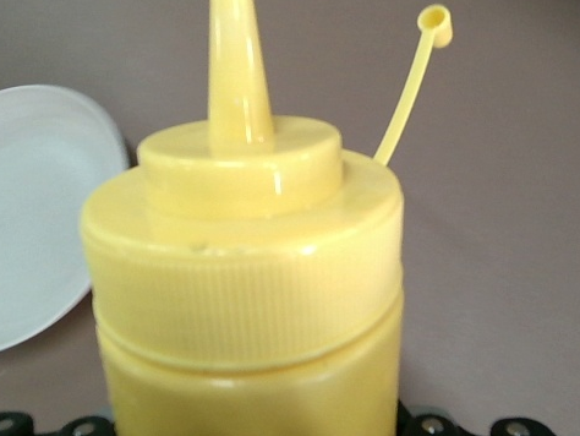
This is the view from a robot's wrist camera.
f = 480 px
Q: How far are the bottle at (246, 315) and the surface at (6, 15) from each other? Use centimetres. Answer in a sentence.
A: The distance from the bottle at (246, 315) to the surface at (6, 15) is 49.5 centimetres.
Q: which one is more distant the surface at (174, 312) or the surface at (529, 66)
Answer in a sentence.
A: Between the surface at (174, 312) and the surface at (529, 66), the greater distance from the camera belongs to the surface at (529, 66).
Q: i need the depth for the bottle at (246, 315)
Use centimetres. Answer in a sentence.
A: The bottle at (246, 315) appears at a camera distance of 6.5 centimetres.
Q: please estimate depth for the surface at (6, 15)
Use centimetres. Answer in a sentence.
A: From the viewpoint of this photo, the surface at (6, 15) is 44.1 centimetres away.
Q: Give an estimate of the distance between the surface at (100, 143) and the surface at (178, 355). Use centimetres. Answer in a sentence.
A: The surface at (178, 355) lies at a distance from the surface at (100, 143) of about 32.0 centimetres.
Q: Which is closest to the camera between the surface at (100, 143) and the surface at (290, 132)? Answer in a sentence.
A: Between the surface at (100, 143) and the surface at (290, 132), the one that comes first in depth is the surface at (290, 132).
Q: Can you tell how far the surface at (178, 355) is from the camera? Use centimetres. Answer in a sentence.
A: The distance between the lens and the surface at (178, 355) is 6.9 centimetres.
